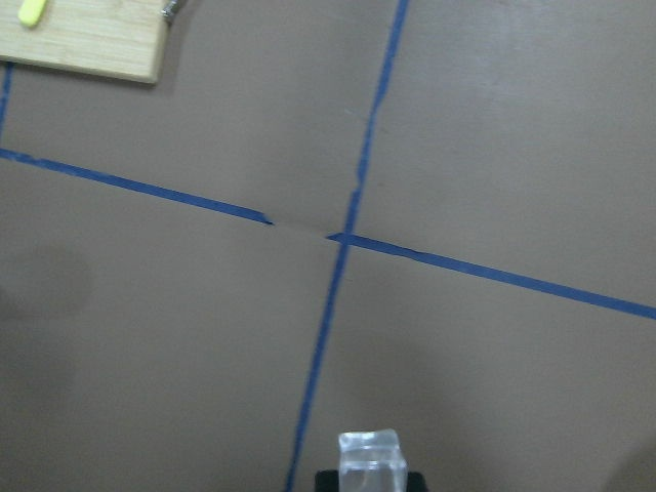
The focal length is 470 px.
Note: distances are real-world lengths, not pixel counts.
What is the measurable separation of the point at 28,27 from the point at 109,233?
0.756 feet

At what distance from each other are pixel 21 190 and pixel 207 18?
10.53 inches

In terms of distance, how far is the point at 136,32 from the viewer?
0.470 metres

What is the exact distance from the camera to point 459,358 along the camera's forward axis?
0.433 meters

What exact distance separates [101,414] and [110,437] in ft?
0.080

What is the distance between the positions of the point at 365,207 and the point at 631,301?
9.74 inches

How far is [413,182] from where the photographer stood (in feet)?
1.448

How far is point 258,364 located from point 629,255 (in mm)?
351

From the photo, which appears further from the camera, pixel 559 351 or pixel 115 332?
pixel 115 332

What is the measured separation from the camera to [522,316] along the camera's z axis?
16.76 inches

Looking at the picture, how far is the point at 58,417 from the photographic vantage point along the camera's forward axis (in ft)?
1.616

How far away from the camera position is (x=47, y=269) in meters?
0.497

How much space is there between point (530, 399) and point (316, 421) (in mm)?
197

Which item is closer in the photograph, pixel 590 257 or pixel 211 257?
pixel 590 257

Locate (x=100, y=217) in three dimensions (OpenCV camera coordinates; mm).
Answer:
(-235, -28, 488)

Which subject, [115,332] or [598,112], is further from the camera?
[115,332]

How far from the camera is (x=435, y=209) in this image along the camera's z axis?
0.438 m

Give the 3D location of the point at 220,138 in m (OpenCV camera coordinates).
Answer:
(-0.107, -0.105, 0.470)

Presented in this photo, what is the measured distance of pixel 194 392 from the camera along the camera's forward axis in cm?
47.1

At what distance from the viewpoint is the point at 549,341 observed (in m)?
0.422

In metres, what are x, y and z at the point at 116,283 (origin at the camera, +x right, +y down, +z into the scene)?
(-0.218, 0.040, 0.485)
